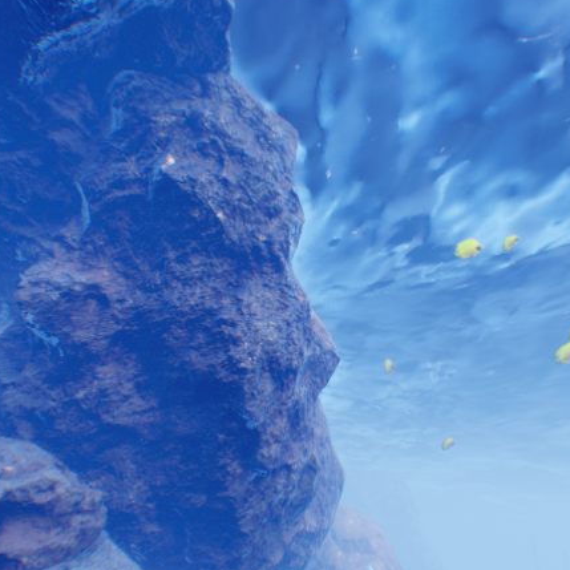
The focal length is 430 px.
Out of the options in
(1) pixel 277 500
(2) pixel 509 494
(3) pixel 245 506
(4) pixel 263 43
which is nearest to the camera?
(3) pixel 245 506

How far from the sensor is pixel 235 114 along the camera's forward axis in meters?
8.37

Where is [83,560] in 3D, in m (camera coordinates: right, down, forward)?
(-2.94, 4.07, 6.25)

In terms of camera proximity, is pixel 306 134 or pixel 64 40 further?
pixel 306 134

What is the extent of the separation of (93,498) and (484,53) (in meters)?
10.6

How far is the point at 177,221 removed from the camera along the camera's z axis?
7.77 metres

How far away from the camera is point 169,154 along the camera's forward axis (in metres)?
7.89

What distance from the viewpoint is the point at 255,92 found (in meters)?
9.58

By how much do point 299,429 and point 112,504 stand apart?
3.64 meters

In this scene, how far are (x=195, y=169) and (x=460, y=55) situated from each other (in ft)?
18.0

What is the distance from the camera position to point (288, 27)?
8.40 m

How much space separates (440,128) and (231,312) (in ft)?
20.7

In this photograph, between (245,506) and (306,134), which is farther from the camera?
(306,134)

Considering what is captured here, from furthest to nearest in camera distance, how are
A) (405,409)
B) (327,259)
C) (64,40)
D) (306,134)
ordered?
(405,409) > (327,259) > (306,134) > (64,40)

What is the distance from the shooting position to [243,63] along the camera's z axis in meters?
9.10

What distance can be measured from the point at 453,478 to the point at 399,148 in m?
45.7

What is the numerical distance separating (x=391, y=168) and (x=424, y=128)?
1295mm

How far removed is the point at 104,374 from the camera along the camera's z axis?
7606mm

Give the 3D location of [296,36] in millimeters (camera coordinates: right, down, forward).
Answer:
(288, -4652, 8510)

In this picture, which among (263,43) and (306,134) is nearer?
(263,43)

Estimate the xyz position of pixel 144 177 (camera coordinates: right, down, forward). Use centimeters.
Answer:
(-240, -183, 791)

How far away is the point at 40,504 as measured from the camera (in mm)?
6372

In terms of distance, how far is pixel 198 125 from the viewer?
8.06 m
